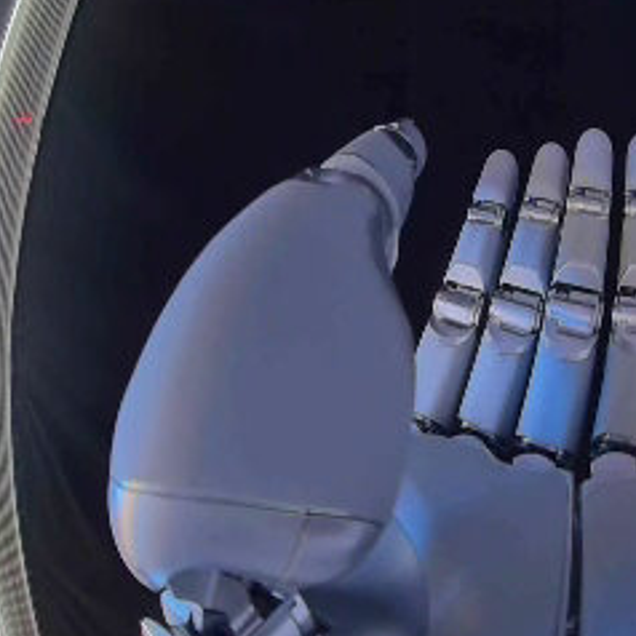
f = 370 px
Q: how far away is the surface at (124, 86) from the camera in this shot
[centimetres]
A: 91.2
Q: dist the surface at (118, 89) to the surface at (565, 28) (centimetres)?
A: 117.2
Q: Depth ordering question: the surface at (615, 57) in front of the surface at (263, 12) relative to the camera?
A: yes
